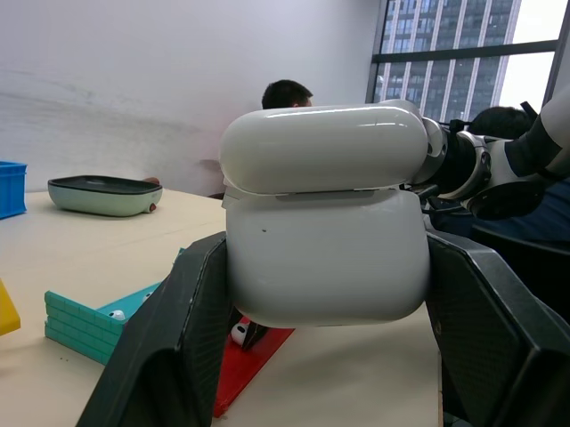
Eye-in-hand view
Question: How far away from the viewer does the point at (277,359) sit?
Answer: Somewhere near 0.247 m.

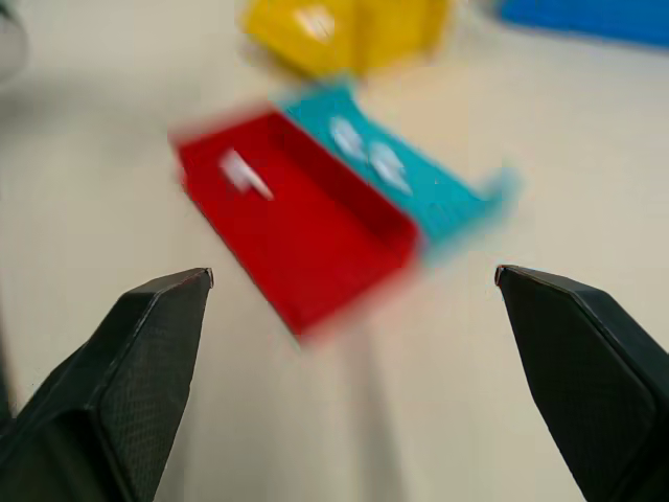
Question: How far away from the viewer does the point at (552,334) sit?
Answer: Somewhere near 0.078 m.

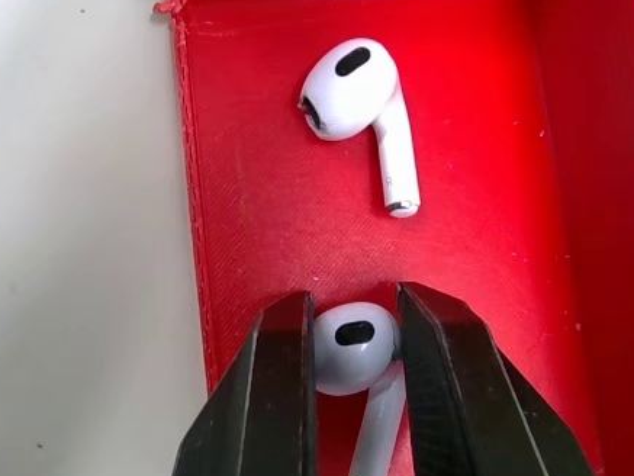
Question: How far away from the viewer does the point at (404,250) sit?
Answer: Somewhere near 0.111 m.

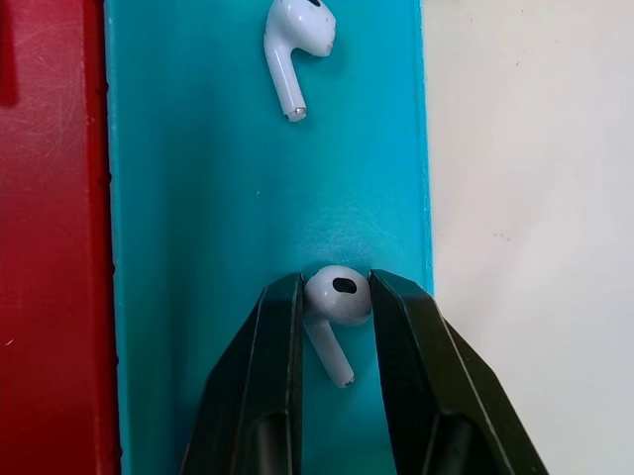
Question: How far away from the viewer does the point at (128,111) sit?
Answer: Somewhere near 0.070 m.

